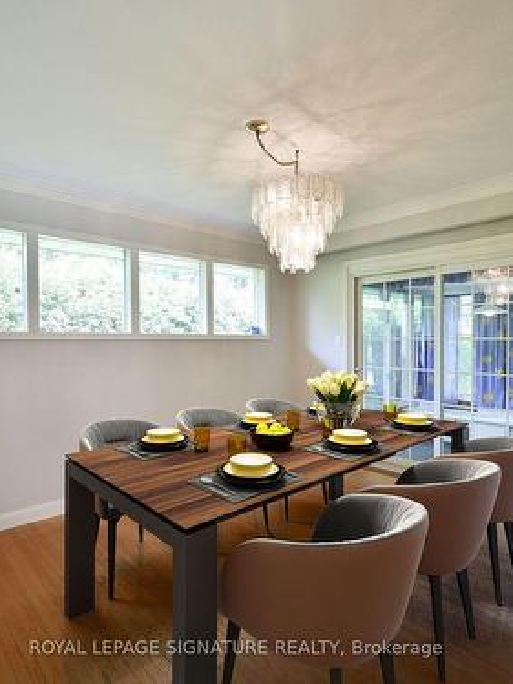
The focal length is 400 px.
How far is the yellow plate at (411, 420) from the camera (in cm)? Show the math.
Opposite edges: (394, 419), (433, 420)
Real size ≈ 24.4 cm
Apparent size = √((433 - 394)² + (420 - 419)²) = 39 px
Distance from the camera = focal length × real size / apparent size = 400 × 24.4 / 39 = 250.3 cm
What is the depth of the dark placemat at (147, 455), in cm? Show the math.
Opposite edges: (115, 447), (186, 451)
Real size ≈ 34.9 cm
Apparent size = √((186 - 115)² + (451 - 447)²) = 71 px
Distance from the camera = focal length × real size / apparent size = 400 × 34.9 / 71 = 196.6 cm
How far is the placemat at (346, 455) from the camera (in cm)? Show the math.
Opposite edges: (306, 449), (379, 452)
Real size ≈ 35.6 cm
Apparent size = √((379 - 306)² + (452 - 449)²) = 73 px
Distance from the camera = focal length × real size / apparent size = 400 × 35.6 / 73 = 195.1 cm
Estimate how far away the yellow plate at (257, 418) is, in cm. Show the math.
Opposite edges: (242, 417), (273, 419)
Real size ≈ 19.6 cm
Apparent size = √((273 - 242)² + (419 - 417)²) = 31 px
Distance from the camera = focal length × real size / apparent size = 400 × 19.6 / 31 = 252.9 cm
